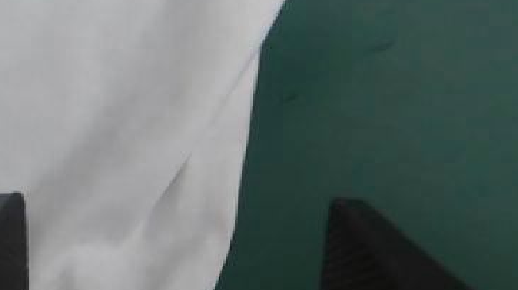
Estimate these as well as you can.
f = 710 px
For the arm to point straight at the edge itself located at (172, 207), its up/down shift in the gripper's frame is 53 mm down.
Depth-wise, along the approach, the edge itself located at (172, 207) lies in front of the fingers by 96 mm.
